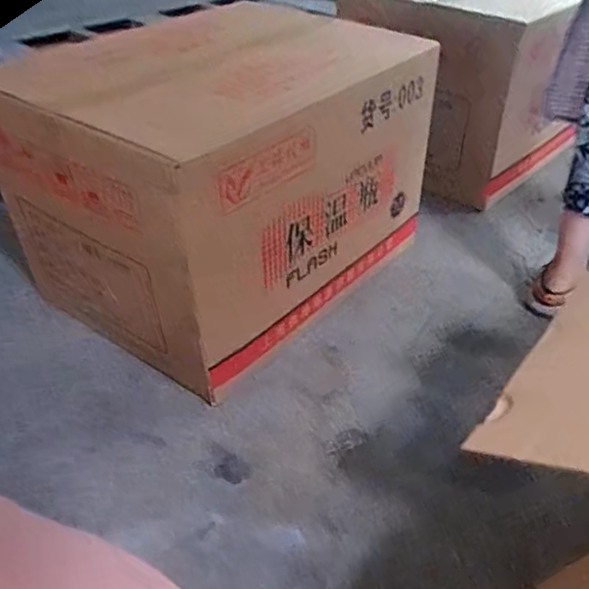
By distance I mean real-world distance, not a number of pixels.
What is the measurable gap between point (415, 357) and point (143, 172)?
1.848 ft

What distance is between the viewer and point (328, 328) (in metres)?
1.070

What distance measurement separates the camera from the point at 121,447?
951 mm

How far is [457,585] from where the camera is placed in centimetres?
70.6

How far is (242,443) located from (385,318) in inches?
14.47

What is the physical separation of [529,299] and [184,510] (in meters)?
0.787

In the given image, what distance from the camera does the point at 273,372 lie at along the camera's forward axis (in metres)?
1.001

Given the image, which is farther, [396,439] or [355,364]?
[355,364]

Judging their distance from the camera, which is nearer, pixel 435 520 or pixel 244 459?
pixel 435 520

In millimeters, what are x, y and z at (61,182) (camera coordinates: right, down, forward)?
(-339, -161, 900)

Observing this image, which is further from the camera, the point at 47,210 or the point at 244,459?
the point at 47,210

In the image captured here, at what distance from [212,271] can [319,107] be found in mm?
292

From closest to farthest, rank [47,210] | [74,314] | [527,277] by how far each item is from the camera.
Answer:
[47,210]
[74,314]
[527,277]

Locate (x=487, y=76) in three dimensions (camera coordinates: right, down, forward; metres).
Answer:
(0.419, -0.468, 1.286)

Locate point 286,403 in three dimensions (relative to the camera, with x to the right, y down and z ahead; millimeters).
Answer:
(-12, 181, 964)

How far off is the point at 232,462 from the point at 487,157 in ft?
3.286

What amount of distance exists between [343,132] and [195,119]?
23.9cm

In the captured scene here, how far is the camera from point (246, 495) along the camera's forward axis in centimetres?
82.4

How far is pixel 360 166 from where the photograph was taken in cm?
104.7

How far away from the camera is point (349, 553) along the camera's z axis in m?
0.756

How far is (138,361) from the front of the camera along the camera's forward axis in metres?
1.058

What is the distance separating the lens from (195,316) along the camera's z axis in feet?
2.951

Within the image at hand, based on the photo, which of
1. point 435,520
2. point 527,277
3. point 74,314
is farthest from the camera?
point 527,277
